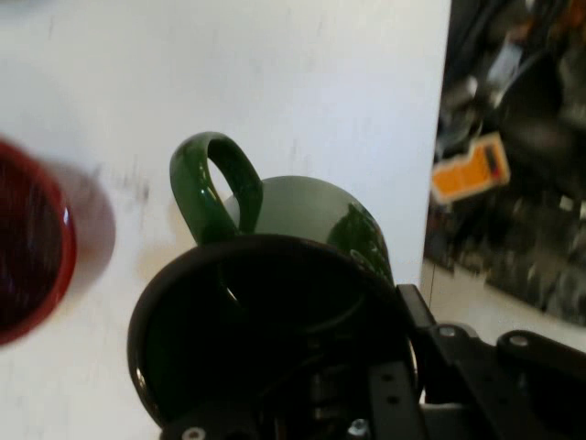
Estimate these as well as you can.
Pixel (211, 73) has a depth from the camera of 32 centimeters.
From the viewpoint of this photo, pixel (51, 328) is 32 centimeters away.
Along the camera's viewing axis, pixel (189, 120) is 32 centimeters out.
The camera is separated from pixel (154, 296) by 15 centimeters.
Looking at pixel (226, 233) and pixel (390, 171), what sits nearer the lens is pixel (226, 233).
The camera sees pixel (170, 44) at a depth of 32 centimeters.
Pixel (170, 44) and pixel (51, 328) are 18 centimeters apart.
